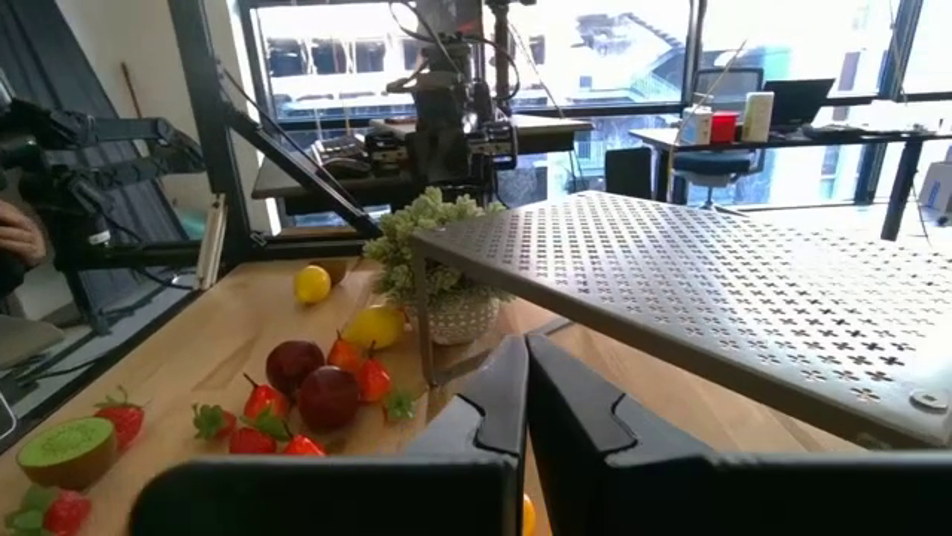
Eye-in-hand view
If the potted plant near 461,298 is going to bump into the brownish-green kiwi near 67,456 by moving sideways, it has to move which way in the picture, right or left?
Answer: left
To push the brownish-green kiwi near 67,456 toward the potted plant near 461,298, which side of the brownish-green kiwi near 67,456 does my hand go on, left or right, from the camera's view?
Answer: left
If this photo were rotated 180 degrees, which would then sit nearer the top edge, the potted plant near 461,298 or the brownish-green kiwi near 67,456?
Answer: the brownish-green kiwi
